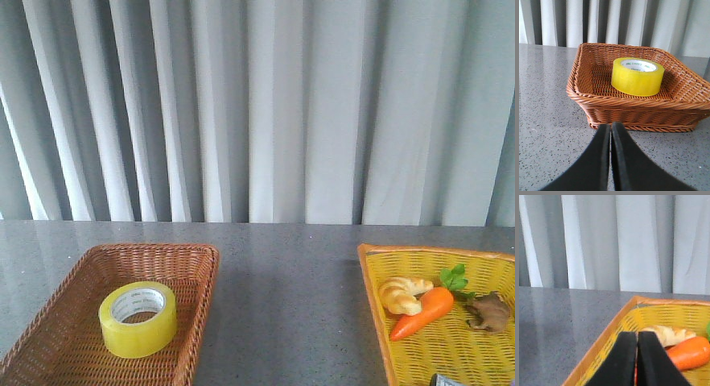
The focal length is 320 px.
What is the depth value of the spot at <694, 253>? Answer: around 712 mm
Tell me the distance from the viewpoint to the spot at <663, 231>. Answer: around 729 mm
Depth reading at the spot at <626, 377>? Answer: around 83 mm
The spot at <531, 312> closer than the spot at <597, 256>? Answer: yes
